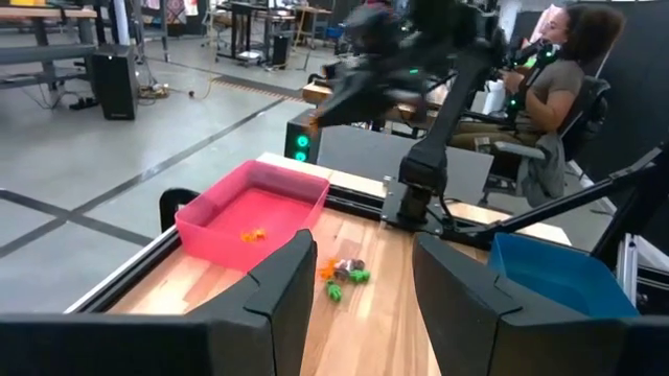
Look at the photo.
Input: Compared with pixel (x=234, y=99), is the person at (x=554, y=77) closer to the camera?
Output: Yes
Input: what is distance of the pink tray at (x=251, y=210) to the camera
Answer in feet.
Output: 2.2
Input: Tell me the distance from the viewpoint to pixel (x=627, y=123). Answer in feet.
Output: 9.3
Input: Which object lies further away from the lens, pixel (x=613, y=115) or pixel (x=384, y=95)?
Output: pixel (x=613, y=115)
Input: Which has the larger depth value, pixel (x=86, y=98) or pixel (x=528, y=84)?
Output: pixel (x=86, y=98)
Input: Is pixel (x=541, y=158) at less than 9 feet from the camera?
Output: Yes
Input: How far apart, point to point, are the person at (x=554, y=77) and the pink tray at (x=251, y=210) in feet?
Output: 5.2
